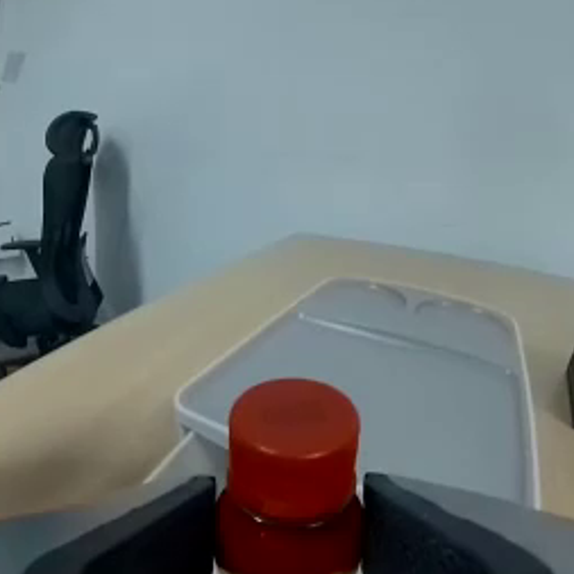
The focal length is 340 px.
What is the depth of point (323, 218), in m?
0.986
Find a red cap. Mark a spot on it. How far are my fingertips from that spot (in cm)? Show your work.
Where the fingertips would meet: pixel (273, 468), depth ≈ 10.7 cm
Red cap: pixel (284, 484), depth ≈ 7.2 cm
Forward = object depth - fingertip depth = 7.2 - 10.7 = -3.5 cm
Right of the fingertips ≈ 0.5 cm
Down from the fingertips ≈ -1.3 cm
Straight-line distance = sqrt(forward^2 + right^2 + down^2) = sqrt((-3.5)^2 + 0.5^2 + (-1.3)^2) = 3.8 cm
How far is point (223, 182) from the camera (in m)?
1.093
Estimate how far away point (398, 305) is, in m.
0.322
